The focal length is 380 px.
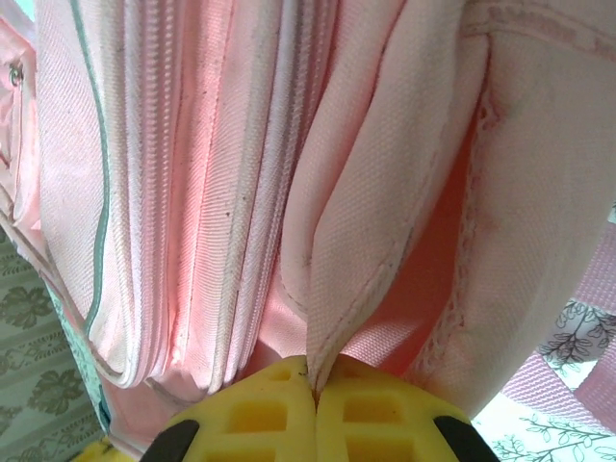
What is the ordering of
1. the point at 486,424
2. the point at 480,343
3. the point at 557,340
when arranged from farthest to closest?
1. the point at 486,424
2. the point at 557,340
3. the point at 480,343

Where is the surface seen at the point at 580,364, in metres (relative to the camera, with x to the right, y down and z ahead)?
(0.098, 0.049, 0.135)

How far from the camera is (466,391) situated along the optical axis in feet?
0.272

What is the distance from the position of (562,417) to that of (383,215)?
132 millimetres

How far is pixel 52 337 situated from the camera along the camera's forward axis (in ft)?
1.944

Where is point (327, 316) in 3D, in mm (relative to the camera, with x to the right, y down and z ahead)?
(4, 18, 78)

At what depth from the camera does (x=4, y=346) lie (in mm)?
550

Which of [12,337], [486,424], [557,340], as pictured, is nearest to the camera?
[557,340]

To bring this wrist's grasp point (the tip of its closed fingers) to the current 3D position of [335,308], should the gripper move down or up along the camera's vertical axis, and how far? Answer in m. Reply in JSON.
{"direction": "up", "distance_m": 0.020}

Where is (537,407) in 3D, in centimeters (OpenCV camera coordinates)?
(9.0, 7.1, 14.8)

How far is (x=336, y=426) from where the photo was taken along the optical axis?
0.060 m

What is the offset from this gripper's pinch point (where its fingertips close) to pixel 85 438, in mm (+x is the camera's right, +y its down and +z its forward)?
(-353, 288, 485)

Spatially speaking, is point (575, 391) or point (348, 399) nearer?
point (348, 399)

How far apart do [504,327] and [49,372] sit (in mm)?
696

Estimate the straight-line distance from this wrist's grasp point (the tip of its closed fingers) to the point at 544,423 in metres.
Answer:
0.115

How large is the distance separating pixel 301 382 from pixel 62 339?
0.674m

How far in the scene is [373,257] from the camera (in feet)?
0.245

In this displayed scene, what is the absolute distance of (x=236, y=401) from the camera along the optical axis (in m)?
0.070

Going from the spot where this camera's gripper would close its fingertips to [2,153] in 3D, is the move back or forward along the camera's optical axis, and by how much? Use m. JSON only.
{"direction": "forward", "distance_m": 0.155}

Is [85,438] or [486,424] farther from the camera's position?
[85,438]

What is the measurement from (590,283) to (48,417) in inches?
27.62

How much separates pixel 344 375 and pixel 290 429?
2.1cm

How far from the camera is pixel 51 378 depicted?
575mm

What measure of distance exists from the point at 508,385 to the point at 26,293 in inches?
27.09

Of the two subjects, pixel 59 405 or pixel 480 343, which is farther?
pixel 59 405

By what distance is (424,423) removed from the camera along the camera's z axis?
0.060 meters

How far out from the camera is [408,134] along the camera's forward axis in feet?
0.227
